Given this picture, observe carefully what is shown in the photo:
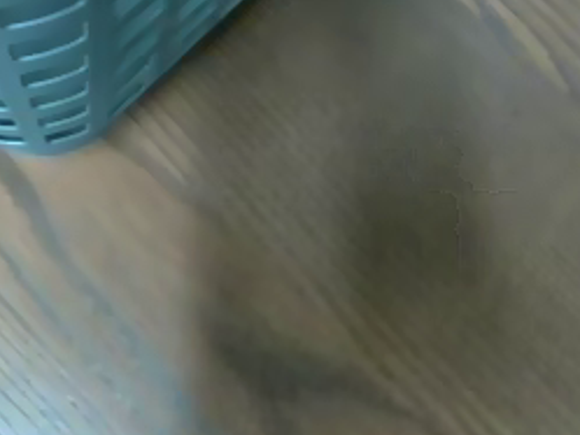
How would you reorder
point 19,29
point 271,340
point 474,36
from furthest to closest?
point 474,36, point 271,340, point 19,29

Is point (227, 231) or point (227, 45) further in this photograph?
point (227, 45)

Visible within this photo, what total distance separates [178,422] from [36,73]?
0.164 metres

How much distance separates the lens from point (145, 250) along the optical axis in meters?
0.341

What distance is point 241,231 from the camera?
352 mm

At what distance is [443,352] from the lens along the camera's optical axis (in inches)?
13.96

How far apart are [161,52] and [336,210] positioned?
0.372 ft

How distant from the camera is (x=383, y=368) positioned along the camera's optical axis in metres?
0.347

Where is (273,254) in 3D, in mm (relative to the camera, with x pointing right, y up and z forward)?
(-8, -17, 352)

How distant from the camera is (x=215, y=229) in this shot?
350mm

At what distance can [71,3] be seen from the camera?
0.643 ft

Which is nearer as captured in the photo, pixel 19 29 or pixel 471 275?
pixel 19 29

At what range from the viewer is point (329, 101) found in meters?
0.379

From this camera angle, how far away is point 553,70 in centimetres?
40.9

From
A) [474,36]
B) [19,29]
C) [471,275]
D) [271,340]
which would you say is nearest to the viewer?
[19,29]

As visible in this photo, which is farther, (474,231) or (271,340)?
(474,231)

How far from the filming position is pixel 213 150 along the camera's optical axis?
360 mm

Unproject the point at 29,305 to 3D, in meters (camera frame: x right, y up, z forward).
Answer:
(-0.115, -0.039, 0.324)

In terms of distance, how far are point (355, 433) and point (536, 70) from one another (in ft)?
0.693

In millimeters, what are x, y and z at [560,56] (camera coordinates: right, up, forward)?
(141, 85, 412)

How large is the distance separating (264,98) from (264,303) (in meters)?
0.101

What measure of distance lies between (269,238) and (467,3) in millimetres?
171

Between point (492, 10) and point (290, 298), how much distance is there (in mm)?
194
